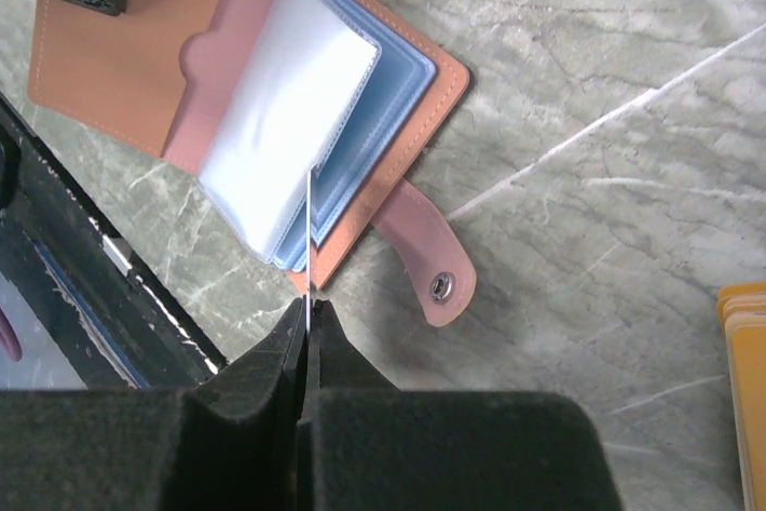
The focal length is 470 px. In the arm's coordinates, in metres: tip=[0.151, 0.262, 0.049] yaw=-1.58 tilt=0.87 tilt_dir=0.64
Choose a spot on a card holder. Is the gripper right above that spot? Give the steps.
Card holder: at (313, 59)
Spot straight below the gripper: (376, 279)
Gap right in the image: about -0.010 m
Gap up in the image: about 0.078 m
Image right, in the arm's axes = (cos(yaw), sin(yaw)) = (cos(-1.58), sin(-1.58)) = (-0.009, -1.000)
Image up, in the arm's axes = (-sin(yaw), cos(yaw)) = (1.000, -0.009)
Move = gap right * image right + gap up * image up = -0.010 * (-0.009, -1.000) + 0.078 * (1.000, -0.009) = (0.078, 0.009) m
Target = tip + move = (0.151, 0.262) + (0.078, 0.009) = (0.229, 0.271) m
Length of the move = sqrt(0.078^2 + 0.009^2) = 0.079 m
Lined up (within 0.02 m)? 0.079 >= 0.02, so no
